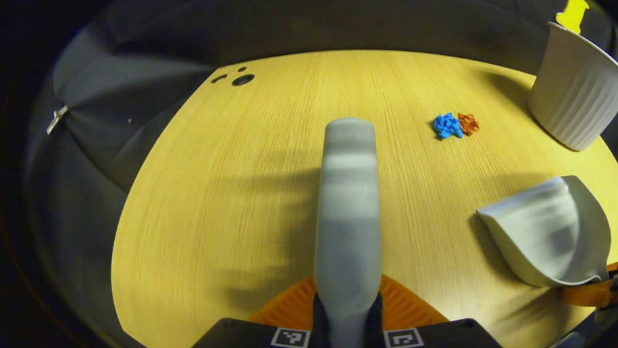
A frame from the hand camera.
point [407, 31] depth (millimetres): 365
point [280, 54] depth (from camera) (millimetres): 477
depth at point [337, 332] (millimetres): 84
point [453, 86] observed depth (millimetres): 315
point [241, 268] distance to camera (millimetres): 188
